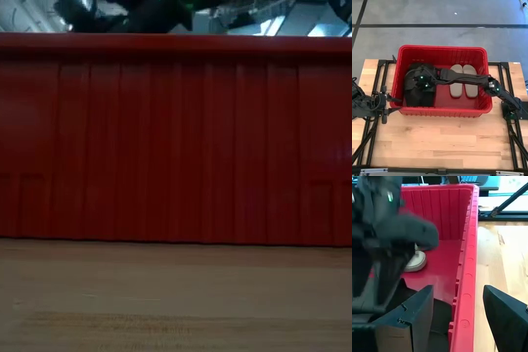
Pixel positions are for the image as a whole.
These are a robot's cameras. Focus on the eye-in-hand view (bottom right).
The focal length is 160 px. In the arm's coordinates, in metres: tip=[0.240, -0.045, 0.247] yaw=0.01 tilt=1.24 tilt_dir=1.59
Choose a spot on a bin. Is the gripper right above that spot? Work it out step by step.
Bin: at (470, 234)
Spot straight below the gripper: (453, 332)
Offset right in the image ≈ 0.041 m
Offset up in the image ≈ 0.179 m
Image right, in the arm's axes = (cos(yaw), sin(yaw)) = (cos(0.01), sin(0.01)) = (1.000, 0.010)
Image up, in the arm's axes = (-sin(yaw), cos(yaw)) = (-0.010, 1.000)
Move = offset right × image right + offset up × image up = 0.041 × (1.000, 0.010) + 0.179 × (-0.010, 1.000) = (0.039, 0.179) m
Goal = tip + move = (0.240, -0.045) + (0.039, 0.179) = (0.279, 0.134) m
Distance to move = √(0.039² + 0.179²) = 0.183 m
Lined up (within 0.02 m)? 0.183 ≥ 0.02, so no
